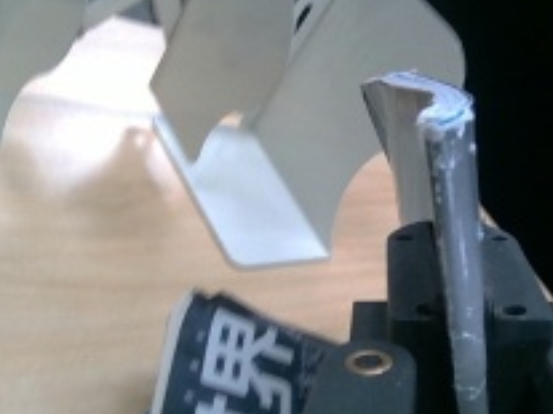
What depth would a depth sensor at the camera report for the point at x=188, y=174?
Answer:
404 millimetres
Seen from the camera, which is farther off, the point at x=46, y=399 or the point at x=372, y=244?
Answer:
The point at x=372, y=244
Estimate the distance from the camera to the point at x=134, y=337.
Answer:
298 millimetres
what depth is the point at x=297, y=92 at
Answer:
444 millimetres
I'd like the distance from the camera to the point at x=220, y=380.
Answer:
236 millimetres
Range to the point at x=511, y=300?
Answer:
76 millimetres
How far is the point at x=372, y=244 located from the point at x=46, y=399?
Answer:
273 millimetres
